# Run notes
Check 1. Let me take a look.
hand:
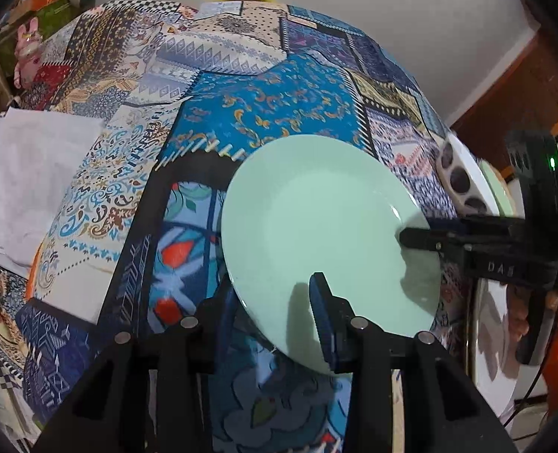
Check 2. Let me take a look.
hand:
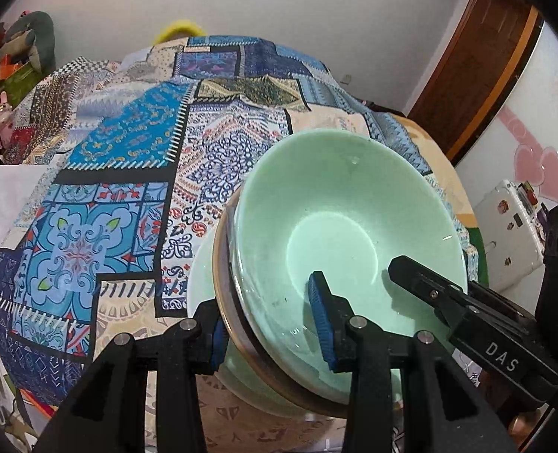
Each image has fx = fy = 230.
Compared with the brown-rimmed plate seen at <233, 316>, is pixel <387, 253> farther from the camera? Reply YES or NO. YES
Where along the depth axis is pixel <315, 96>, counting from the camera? 47.3 cm
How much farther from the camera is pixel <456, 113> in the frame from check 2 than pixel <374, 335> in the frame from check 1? 122.9 cm
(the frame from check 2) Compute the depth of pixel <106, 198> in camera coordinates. 20.0 cm
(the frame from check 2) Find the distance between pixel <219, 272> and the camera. 9.4 cm
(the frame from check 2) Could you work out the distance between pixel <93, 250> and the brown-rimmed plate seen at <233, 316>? 17.9 cm
